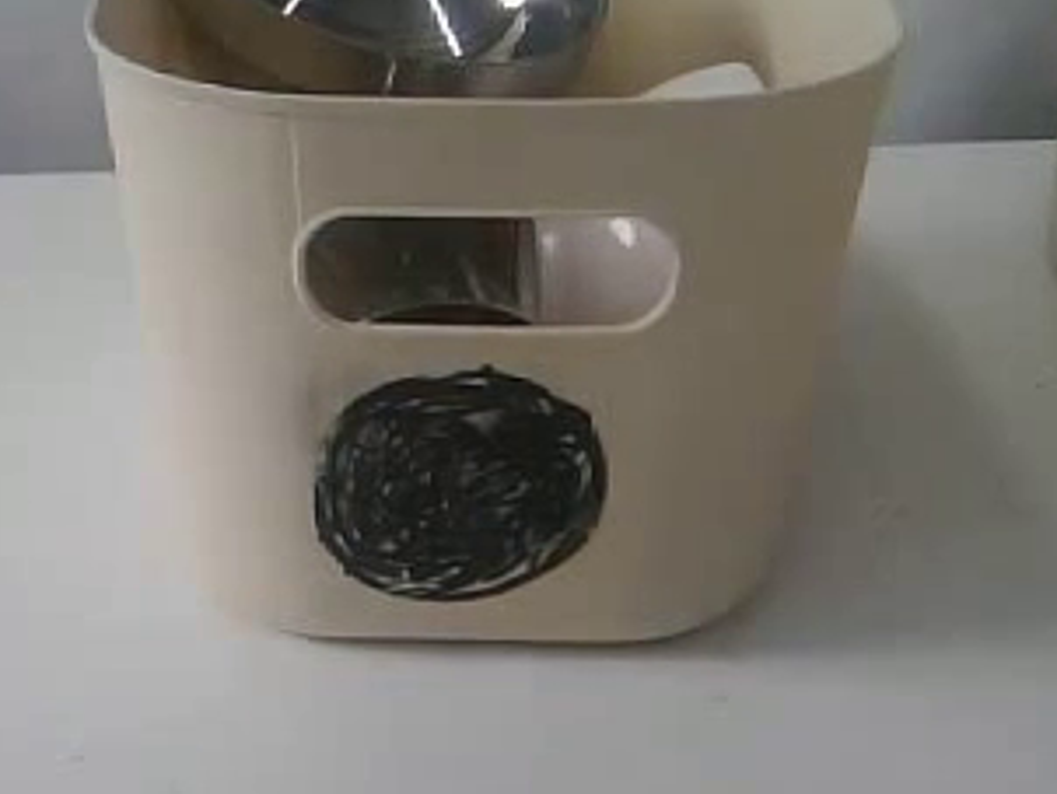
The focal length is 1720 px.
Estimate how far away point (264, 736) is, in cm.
40.0
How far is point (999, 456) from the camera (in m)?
0.503
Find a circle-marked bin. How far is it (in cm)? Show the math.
Position in the image: (561, 484)
Opposite edges: (134, 250), (845, 250)
Size in the image = 845 - 134 = 711 px
Actual size ≈ 14.8 cm
Distance = focal length · actual size / size in the image = 1720 · 14.8 / 711 = 35.8 cm
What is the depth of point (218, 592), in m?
0.428
